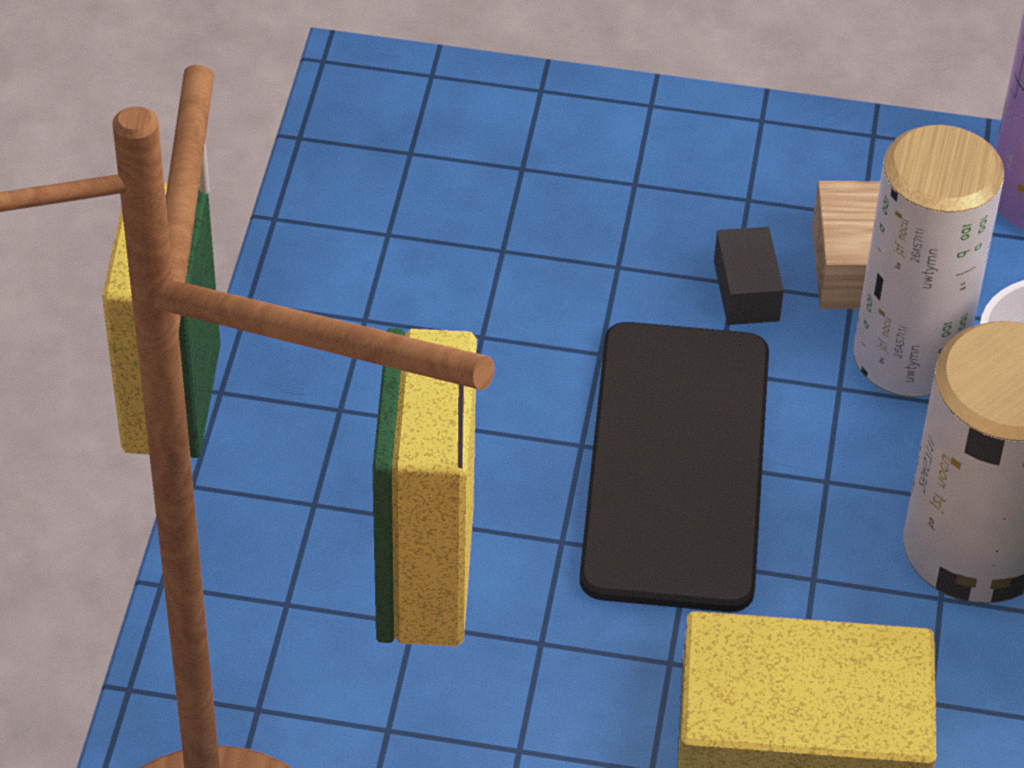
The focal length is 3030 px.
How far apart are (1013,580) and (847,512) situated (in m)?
0.087

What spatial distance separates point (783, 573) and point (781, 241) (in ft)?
0.667

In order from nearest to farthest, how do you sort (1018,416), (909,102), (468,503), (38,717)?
1. (468,503)
2. (1018,416)
3. (38,717)
4. (909,102)

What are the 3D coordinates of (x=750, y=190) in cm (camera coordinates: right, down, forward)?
(11.9, -9.6, 150.8)

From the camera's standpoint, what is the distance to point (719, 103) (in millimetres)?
1547

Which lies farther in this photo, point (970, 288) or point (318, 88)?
point (318, 88)

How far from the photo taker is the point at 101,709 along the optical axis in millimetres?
1299

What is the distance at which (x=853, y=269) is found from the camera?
143.5 cm

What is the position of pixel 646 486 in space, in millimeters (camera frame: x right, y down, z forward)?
(61, 46, 1374)

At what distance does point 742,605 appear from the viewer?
1336mm

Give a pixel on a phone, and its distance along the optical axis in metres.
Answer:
[676,468], 1.381 metres

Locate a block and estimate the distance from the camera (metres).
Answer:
(748, 275), 1.440 metres

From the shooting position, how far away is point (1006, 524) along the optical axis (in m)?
1.297

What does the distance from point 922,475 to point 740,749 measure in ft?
0.498

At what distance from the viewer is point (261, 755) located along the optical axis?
1.269m

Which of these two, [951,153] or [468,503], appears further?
[951,153]

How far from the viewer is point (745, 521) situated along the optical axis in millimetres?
1362

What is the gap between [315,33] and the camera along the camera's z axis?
1.575 metres

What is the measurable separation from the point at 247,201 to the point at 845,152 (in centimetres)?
127.7
